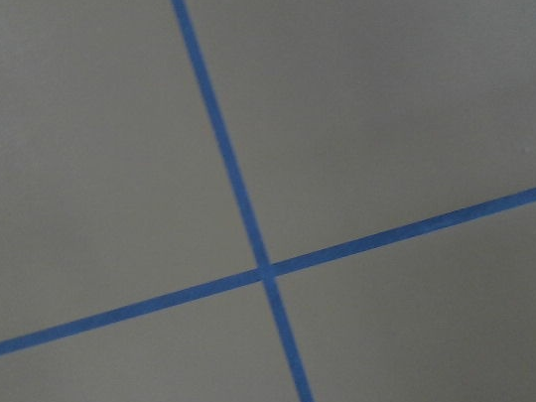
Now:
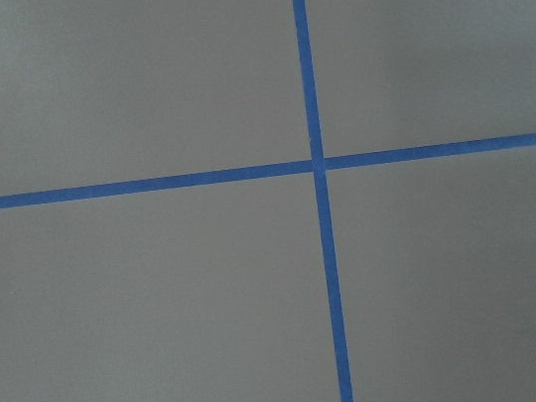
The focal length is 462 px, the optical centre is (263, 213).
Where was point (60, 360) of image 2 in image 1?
out of view
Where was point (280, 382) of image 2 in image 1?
out of view
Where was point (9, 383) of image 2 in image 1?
out of view
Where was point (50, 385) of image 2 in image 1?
out of view
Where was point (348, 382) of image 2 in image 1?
out of view
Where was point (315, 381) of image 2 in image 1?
out of view
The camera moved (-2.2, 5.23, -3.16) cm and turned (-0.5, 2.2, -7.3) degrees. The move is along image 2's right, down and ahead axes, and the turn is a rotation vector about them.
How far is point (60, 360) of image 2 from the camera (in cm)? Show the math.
Same point in image 1: out of view, so can't triangulate
Depth ~ 36.9 cm
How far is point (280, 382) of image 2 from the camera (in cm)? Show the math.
Same point in image 1: out of view, so can't triangulate
Depth ~ 36.6 cm
